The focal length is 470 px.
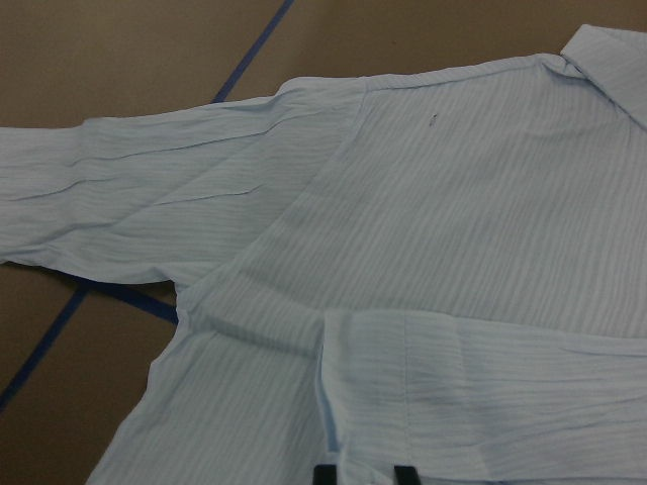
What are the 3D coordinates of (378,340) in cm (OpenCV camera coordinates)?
(3.1, 5.6, 26.6)

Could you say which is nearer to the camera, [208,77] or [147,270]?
[147,270]

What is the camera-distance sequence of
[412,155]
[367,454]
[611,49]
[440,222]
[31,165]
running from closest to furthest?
[367,454]
[440,222]
[412,155]
[611,49]
[31,165]

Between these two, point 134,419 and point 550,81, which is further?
point 550,81

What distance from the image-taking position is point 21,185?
38.0 centimetres

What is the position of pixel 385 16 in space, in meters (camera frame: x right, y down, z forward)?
(0.056, -0.205, 0.426)

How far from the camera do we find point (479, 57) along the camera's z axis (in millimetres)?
383

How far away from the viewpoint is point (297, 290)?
0.298m

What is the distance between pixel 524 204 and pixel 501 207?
0.047 feet

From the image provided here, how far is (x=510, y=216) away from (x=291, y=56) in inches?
9.44

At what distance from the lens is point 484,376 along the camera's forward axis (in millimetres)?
250

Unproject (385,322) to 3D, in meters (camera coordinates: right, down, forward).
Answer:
(0.035, 0.048, 0.272)

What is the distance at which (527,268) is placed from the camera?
0.284 m

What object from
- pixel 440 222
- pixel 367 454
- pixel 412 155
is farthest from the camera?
pixel 412 155

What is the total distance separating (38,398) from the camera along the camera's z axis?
286mm

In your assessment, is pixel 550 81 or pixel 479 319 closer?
pixel 479 319

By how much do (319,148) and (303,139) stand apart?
1.6 centimetres

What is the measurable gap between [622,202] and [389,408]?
0.199 meters

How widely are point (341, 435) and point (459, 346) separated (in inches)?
3.23

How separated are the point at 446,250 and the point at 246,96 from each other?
8.57 inches

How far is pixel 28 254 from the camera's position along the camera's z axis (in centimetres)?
34.1

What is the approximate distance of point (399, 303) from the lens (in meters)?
0.284

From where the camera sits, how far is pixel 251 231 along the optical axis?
0.325 metres
